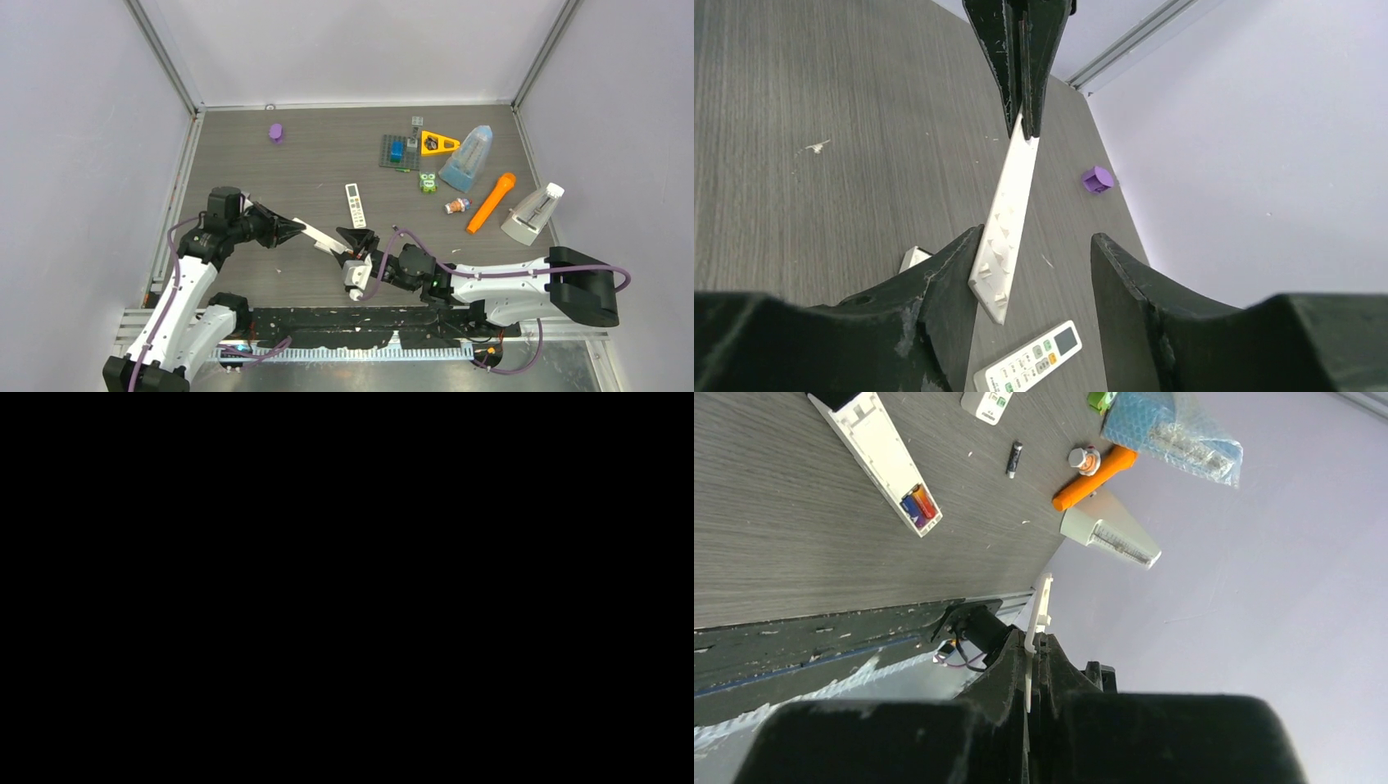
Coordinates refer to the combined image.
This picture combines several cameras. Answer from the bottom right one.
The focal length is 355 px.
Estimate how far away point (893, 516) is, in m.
0.312
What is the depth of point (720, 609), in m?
0.231
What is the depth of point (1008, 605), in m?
0.808
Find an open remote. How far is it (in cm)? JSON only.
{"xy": [878, 462], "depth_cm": 23.0}
